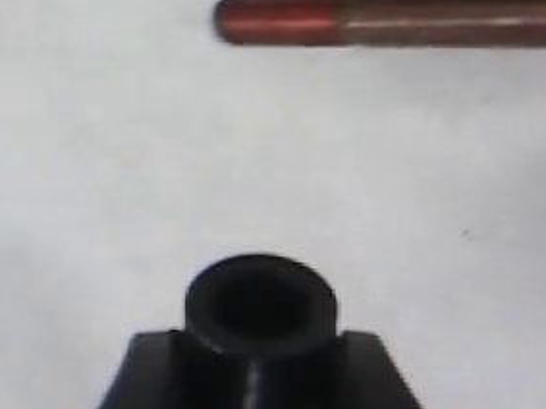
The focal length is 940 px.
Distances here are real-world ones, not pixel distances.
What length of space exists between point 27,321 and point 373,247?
10.5 cm

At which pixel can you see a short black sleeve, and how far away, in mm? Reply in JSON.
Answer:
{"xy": [261, 309], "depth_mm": 111}

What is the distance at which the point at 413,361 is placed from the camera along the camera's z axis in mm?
191

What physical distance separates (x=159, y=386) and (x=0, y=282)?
0.506 feet

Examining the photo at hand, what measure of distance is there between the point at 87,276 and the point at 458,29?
12.0 centimetres

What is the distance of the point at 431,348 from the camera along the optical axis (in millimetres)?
188

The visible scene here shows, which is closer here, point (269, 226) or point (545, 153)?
point (545, 153)

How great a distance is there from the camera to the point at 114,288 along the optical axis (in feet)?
0.738

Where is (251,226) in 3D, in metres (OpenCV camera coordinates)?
(-0.004, 0.004, 0.196)

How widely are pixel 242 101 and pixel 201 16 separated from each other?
1.8 centimetres

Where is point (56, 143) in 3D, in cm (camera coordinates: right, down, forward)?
(-4.9, -1.4, 21.4)

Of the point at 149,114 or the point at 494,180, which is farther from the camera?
the point at 149,114

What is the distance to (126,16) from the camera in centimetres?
18.9

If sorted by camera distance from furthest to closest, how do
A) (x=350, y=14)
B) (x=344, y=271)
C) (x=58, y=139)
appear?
(x=58, y=139) > (x=344, y=271) > (x=350, y=14)

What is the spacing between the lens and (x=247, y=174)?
0.627ft

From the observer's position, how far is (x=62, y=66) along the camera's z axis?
8.00 inches

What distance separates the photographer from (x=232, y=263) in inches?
4.38

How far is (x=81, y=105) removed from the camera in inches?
8.08
